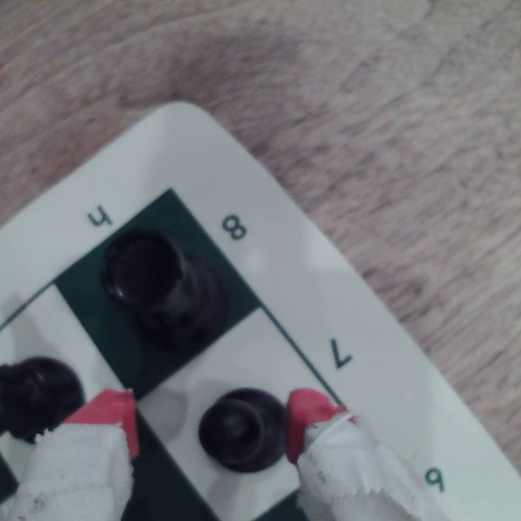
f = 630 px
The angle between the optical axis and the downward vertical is 17°.
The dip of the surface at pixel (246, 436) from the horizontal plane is 23°.
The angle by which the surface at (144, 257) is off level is 8°.
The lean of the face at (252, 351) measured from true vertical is 90°.
